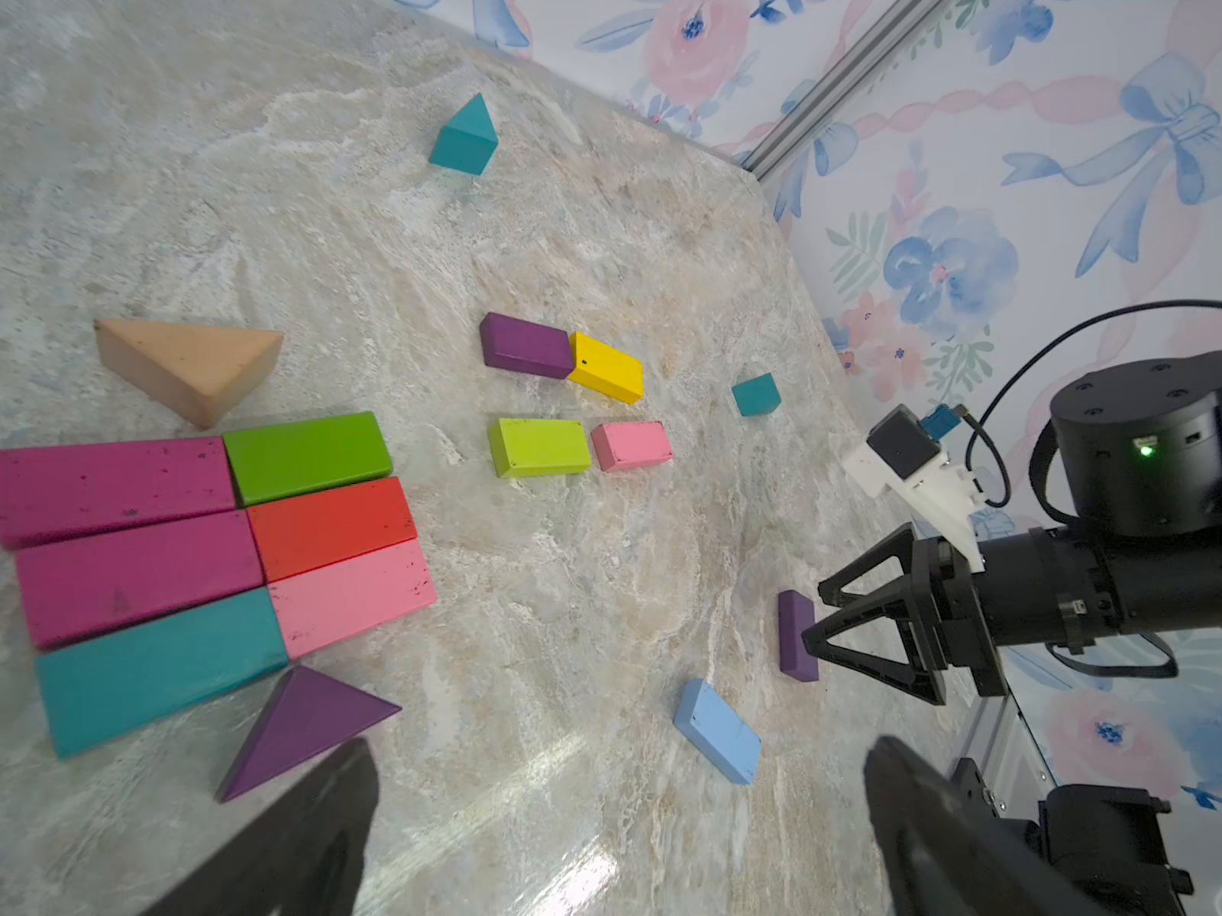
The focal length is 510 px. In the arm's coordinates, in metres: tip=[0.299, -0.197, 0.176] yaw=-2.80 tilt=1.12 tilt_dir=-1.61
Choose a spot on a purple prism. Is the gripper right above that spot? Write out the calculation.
Purple prism: at (299, 730)
Where the gripper would land: (377, 771)
Error right in the image ~ -0.036 m
Error up in the image ~ 0.011 m
Image right, in the arm's axes = (cos(yaw), sin(yaw)) = (cos(-2.80), sin(-2.80)) = (-0.942, -0.335)
Image up, in the arm's axes = (-sin(yaw), cos(yaw)) = (0.335, -0.942)
Move = error right * image right + error up * image up = -0.036 * (-0.942, -0.335) + 0.011 * (0.335, -0.942) = (0.038, 0.002) m
New position = tip + move = (0.299, -0.197) + (0.038, 0.002) = (0.337, -0.195) m
Length of the move = sqrt(0.038**2 + 0.002**2) = 0.038 m
Lined up (within 0.02 m)? 0.038 >= 0.02, so no
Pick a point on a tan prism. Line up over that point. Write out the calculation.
Tan prism: at (191, 364)
Where the gripper would land: (377, 771)
Error right in the image ~ -0.104 m
Error up in the image ~ 0.124 m
Image right, in the arm's axes = (cos(yaw), sin(yaw)) = (cos(-2.80), sin(-2.80)) = (-0.942, -0.335)
Image up, in the arm's axes = (-sin(yaw), cos(yaw)) = (0.335, -0.942)
Move = error right * image right + error up * image up = -0.104 * (-0.942, -0.335) + 0.124 * (0.335, -0.942) = (0.140, -0.082) m
New position = tip + move = (0.299, -0.197) + (0.140, -0.082) = (0.439, -0.279) m
Length of the move = sqrt(0.140**2 + (-0.082)**2) = 0.162 m
Lined up to begin with (within 0.02 m)? 0.162 >= 0.02, so no
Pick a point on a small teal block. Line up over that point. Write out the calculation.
Small teal block: at (757, 396)
Where the gripper would land: (377, 771)
Error right in the image ~ 0.274 m
Error up in the image ~ 0.292 m
Image right, in the arm's axes = (cos(yaw), sin(yaw)) = (cos(-2.80), sin(-2.80)) = (-0.942, -0.335)
Image up, in the arm's axes = (-sin(yaw), cos(yaw)) = (0.335, -0.942)
Move = error right * image right + error up * image up = 0.274 * (-0.942, -0.335) + 0.292 * (0.335, -0.942) = (-0.160, -0.367) m
New position = tip + move = (0.299, -0.197) + (-0.160, -0.367) = (0.139, -0.564) m
Length of the move = sqrt((-0.160)**2 + (-0.367)**2) = 0.400 m
Lined up to begin with (within 0.02 m)? 0.400 >= 0.02, so no
